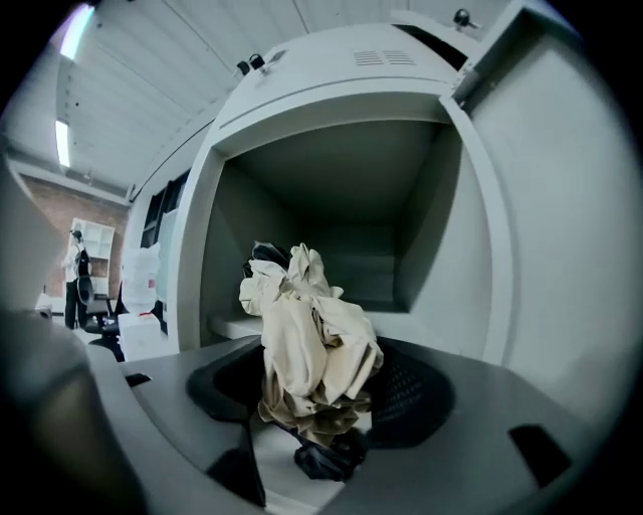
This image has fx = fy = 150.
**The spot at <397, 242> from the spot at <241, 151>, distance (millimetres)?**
Looks like 400 mm.

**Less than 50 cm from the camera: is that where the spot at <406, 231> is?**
yes

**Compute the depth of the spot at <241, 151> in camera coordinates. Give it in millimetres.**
Approximately 149 mm.

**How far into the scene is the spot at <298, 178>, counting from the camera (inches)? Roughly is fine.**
Estimated at 9 in.

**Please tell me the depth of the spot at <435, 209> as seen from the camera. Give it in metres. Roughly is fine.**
It's about 0.15 m away.

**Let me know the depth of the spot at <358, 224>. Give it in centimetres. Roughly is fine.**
The depth is 45 cm.

